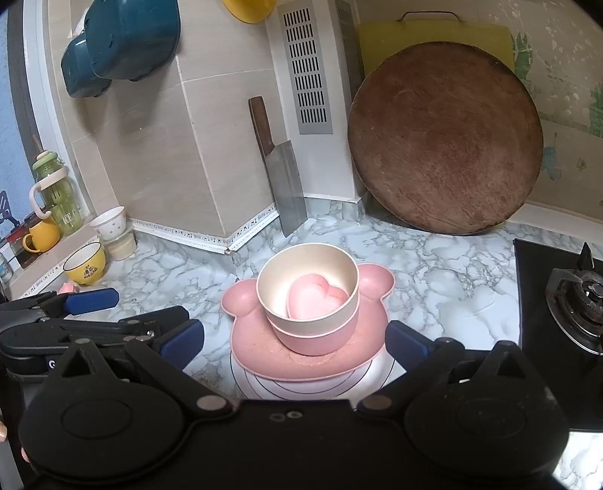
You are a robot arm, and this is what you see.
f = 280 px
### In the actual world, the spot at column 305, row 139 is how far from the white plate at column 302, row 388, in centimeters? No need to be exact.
48cm

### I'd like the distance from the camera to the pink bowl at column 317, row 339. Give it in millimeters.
289mm

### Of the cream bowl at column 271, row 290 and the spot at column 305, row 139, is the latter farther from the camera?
Yes

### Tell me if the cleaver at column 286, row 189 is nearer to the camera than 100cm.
Yes

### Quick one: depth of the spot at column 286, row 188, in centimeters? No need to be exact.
59cm

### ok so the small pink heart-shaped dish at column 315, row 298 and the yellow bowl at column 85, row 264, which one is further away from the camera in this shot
The yellow bowl

